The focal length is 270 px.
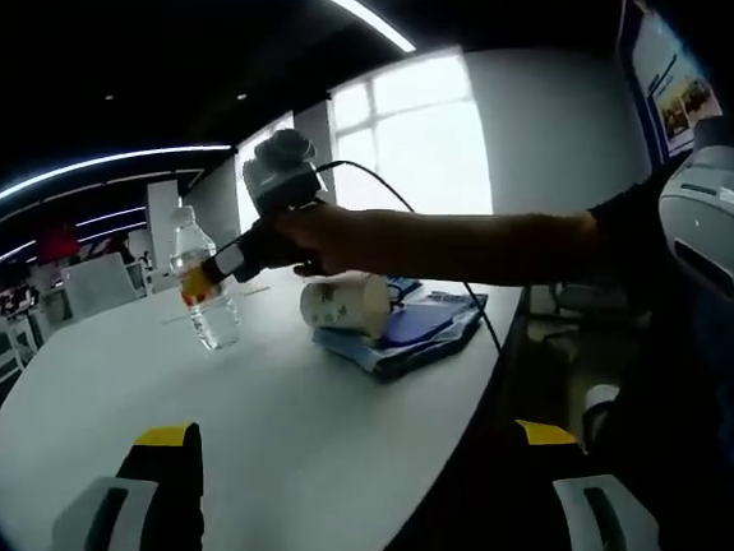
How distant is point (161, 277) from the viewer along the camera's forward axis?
96.74 inches

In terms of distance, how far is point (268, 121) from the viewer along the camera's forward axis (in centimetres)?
364.3

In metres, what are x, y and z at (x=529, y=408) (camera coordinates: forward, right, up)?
(1.075, 0.834, -0.655)

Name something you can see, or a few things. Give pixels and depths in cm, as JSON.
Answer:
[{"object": "tipped paper cup", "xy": [341, 301], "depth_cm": 27.1}]

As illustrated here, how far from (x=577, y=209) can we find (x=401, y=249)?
2.330m

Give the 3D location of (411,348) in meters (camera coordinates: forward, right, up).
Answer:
(0.249, 0.043, -0.069)

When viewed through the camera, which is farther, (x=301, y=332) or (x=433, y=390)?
(x=301, y=332)

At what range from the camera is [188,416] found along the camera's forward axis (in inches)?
7.04

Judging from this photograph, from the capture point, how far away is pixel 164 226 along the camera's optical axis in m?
4.399

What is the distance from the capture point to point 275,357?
29.0cm

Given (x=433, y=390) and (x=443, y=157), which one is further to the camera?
(x=443, y=157)

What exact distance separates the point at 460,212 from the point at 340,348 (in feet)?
7.937

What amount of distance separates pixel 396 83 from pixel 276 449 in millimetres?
3219

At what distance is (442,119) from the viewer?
226.8 centimetres

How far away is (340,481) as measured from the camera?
0.123 metres

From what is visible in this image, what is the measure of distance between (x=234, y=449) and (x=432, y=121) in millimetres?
2847

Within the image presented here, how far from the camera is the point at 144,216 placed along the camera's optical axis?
428.8cm

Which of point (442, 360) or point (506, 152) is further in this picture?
point (506, 152)
